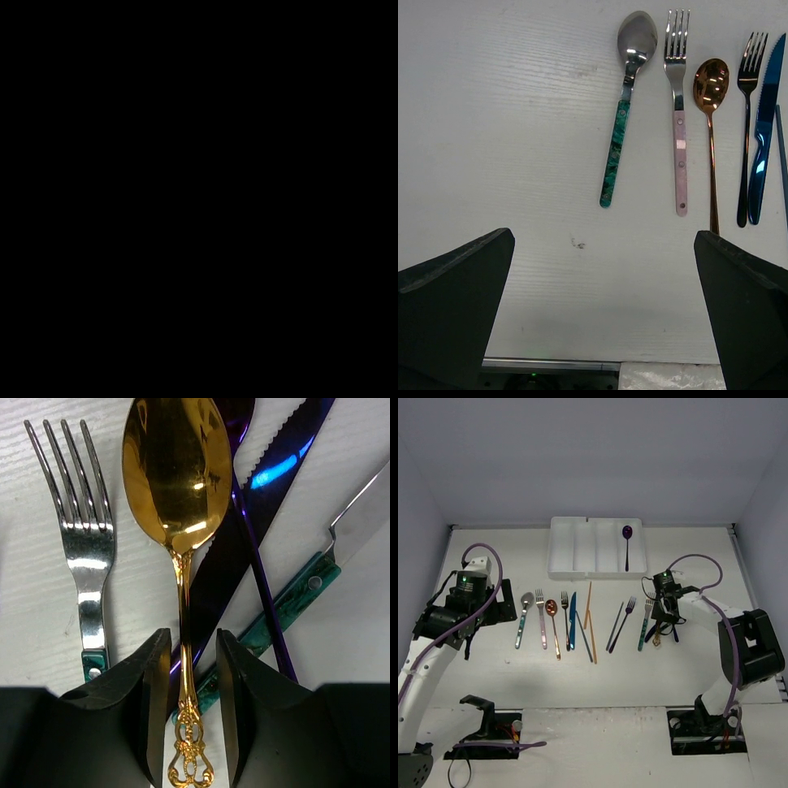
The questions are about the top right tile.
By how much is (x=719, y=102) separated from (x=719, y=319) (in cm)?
28.0

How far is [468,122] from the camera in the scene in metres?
0.341

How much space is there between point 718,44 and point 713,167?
0.442 ft

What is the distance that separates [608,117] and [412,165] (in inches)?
8.35

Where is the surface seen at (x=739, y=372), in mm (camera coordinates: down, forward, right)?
(56, 95, 46)

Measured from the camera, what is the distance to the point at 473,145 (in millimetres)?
343

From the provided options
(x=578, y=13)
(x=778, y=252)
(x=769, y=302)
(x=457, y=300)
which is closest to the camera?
(x=769, y=302)

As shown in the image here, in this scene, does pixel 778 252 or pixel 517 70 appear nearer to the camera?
pixel 517 70

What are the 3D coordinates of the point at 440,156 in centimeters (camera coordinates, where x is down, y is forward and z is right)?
(-4.0, 34.4, -15.9)

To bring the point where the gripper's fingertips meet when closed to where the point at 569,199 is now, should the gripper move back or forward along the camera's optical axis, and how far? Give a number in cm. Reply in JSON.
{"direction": "forward", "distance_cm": 20.2}

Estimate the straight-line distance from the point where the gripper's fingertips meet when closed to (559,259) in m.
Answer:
0.218

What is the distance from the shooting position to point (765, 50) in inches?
13.42

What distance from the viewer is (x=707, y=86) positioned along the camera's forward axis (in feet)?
1.052

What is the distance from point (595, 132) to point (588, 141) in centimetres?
1.2

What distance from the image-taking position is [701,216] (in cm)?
35.6

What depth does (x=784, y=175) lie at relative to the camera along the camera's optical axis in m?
0.351

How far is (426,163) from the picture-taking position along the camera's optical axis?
0.344m

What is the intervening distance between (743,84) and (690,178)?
119 mm

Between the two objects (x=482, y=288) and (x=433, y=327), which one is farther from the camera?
(x=482, y=288)

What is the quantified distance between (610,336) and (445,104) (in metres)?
0.313

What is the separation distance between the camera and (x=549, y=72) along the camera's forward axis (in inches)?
13.30

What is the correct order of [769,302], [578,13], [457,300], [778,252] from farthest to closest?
[778,252] → [578,13] → [457,300] → [769,302]

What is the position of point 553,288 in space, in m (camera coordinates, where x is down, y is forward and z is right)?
(0.105, 0.360, -0.044)

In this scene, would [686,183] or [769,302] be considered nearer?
[769,302]

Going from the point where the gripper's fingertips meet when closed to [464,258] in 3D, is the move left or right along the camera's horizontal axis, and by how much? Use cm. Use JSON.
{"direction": "left", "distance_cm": 4.7}

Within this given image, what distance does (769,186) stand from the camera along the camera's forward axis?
0.354 meters

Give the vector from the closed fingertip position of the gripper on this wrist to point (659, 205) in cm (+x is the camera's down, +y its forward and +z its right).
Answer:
(-0.8, 20.4, 7.0)
